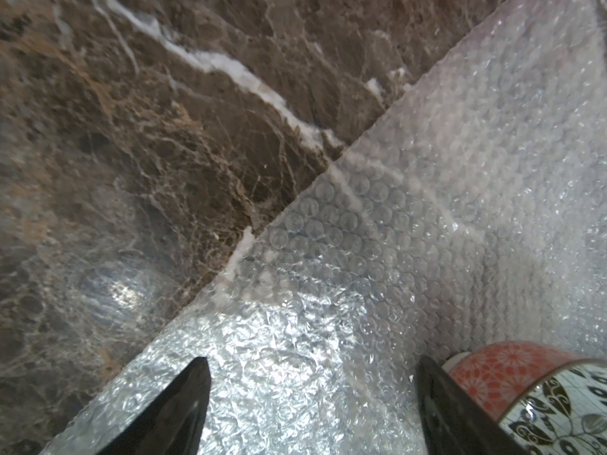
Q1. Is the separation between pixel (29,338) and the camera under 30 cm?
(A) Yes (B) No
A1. (A) Yes

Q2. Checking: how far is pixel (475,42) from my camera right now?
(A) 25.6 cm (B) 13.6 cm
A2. (B) 13.6 cm

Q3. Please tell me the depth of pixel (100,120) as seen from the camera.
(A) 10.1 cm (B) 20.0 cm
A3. (A) 10.1 cm

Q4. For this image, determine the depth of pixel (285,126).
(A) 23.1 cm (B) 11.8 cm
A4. (B) 11.8 cm

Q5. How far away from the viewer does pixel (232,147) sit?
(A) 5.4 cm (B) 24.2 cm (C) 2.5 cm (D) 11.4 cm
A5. (D) 11.4 cm

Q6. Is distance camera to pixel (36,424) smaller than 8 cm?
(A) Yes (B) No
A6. (B) No

